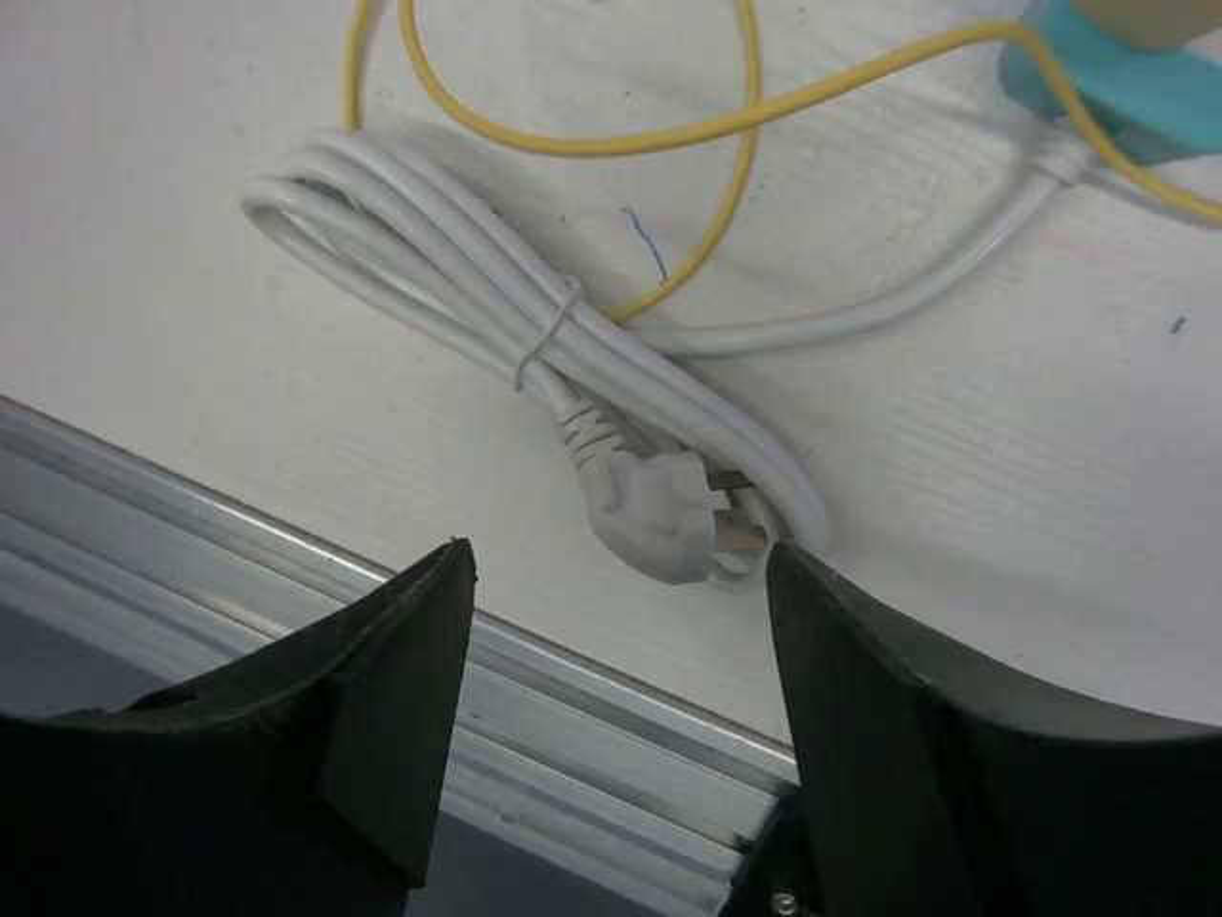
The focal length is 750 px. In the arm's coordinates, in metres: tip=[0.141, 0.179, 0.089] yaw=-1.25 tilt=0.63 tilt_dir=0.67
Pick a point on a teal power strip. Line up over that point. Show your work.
Teal power strip: pixel (1156, 104)
Going straight down, the gripper lands at: (651, 510)
Error right in the image ≈ 0.097 m
Error up in the image ≈ 0.087 m
Image right, in the arm's axes = (cos(yaw), sin(yaw)) = (cos(-1.25), sin(-1.25)) = (0.315, -0.949)
Image up, in the arm's axes = (-sin(yaw), cos(yaw)) = (0.949, 0.315)
Move = error right * image right + error up * image up = 0.097 * (0.315, -0.949) + 0.087 * (0.949, 0.315) = (0.113, -0.065) m
New position = tip + move = (0.141, 0.179) + (0.113, -0.065) = (0.254, 0.114) m
Distance to move = sqrt(0.113^2 + (-0.065)^2) = 0.130 m
Lined up before moving (within 0.02 m)? 0.130 >= 0.02, so no
